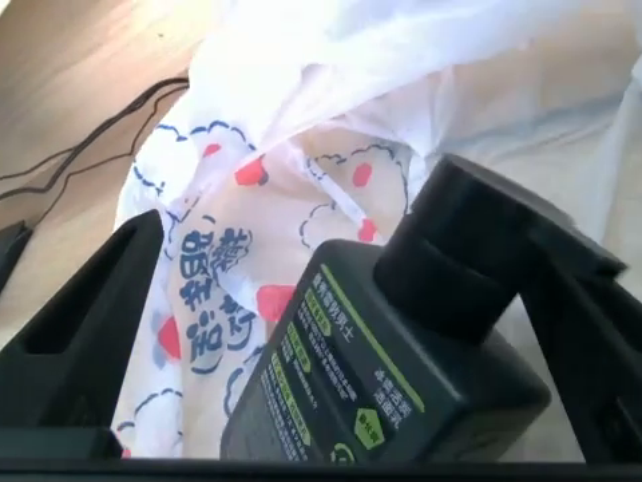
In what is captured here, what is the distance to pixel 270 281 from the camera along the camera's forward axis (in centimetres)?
20.8

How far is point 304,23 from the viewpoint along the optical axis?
16.6 cm

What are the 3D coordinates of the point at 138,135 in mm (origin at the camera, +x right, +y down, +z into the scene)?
(-169, -97, 395)

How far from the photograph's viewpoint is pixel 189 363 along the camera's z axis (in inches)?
8.23

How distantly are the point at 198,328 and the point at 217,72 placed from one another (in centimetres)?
12.0

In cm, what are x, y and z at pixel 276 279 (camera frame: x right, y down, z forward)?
(-2.2, 1.8, 20.8)

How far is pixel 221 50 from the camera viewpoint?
0.575 ft

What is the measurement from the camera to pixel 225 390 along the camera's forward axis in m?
0.199

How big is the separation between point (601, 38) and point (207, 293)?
0.205 metres

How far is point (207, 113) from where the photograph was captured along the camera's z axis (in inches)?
6.90

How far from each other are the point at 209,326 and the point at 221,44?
0.128 m

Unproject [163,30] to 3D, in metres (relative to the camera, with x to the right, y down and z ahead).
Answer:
(-0.142, -0.190, 0.385)

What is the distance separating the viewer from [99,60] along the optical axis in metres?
0.414

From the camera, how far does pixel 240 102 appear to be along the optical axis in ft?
0.579

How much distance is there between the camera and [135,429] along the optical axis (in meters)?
0.199
